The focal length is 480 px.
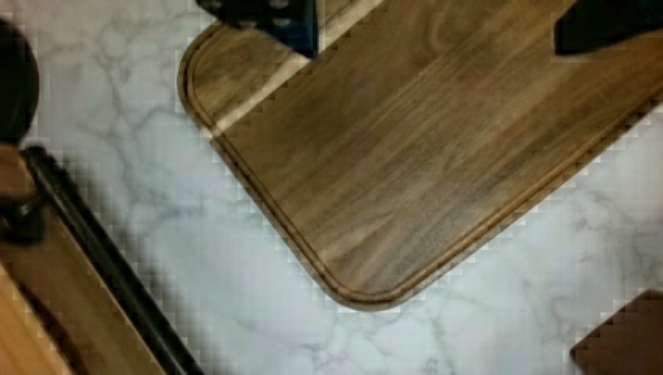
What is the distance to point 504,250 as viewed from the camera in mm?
419

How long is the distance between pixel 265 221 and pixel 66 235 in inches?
6.82

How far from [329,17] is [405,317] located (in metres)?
0.278

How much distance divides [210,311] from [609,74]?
16.01 inches

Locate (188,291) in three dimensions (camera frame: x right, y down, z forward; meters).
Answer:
(-0.138, 0.100, 0.445)

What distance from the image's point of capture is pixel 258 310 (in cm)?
43.6

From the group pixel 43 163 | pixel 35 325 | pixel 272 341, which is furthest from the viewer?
pixel 272 341

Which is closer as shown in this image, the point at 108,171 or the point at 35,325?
the point at 35,325

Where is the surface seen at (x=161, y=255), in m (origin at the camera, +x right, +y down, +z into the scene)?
(-0.165, 0.068, 0.451)

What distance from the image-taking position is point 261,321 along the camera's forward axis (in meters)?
0.434

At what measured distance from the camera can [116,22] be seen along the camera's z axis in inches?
18.91

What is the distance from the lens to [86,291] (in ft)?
1.320

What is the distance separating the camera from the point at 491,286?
0.417 m

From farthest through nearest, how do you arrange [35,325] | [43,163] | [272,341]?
1. [272,341]
2. [43,163]
3. [35,325]

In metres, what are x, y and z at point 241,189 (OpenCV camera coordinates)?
(-0.090, 0.007, 0.449)

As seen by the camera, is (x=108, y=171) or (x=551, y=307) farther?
(x=108, y=171)

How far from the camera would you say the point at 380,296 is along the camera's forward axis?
411 mm

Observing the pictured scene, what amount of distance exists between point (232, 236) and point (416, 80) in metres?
0.220

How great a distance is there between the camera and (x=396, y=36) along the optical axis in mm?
434

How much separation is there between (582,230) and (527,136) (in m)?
0.093

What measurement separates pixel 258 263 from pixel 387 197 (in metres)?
0.132

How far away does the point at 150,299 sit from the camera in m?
0.362
